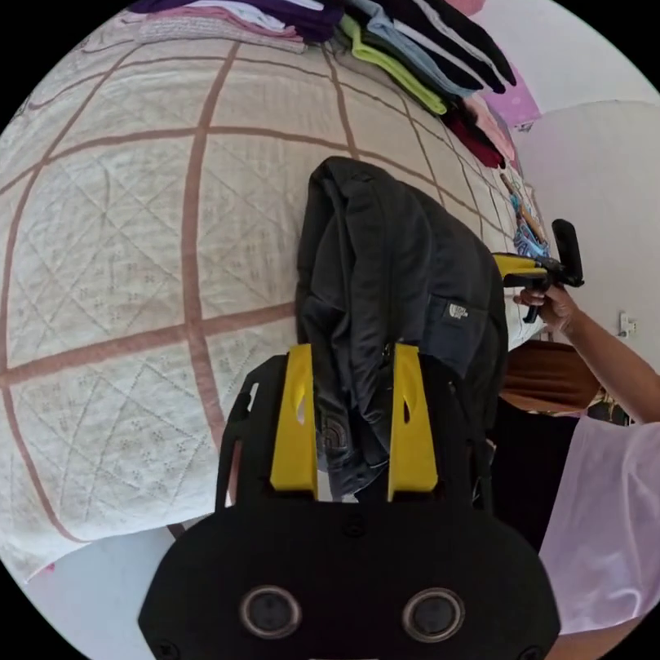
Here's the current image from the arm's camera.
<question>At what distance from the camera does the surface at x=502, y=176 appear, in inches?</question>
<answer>30.0 inches, roughly.</answer>
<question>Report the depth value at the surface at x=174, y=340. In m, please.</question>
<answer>It's about 0.161 metres away.</answer>
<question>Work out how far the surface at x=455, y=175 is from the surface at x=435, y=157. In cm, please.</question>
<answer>8.5 centimetres or so.</answer>
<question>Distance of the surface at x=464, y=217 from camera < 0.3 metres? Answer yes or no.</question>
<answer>no</answer>
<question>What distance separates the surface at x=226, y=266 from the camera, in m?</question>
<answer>Close to 0.191 metres.</answer>
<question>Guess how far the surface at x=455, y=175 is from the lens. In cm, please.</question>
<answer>Maybe 45.0 centimetres.</answer>
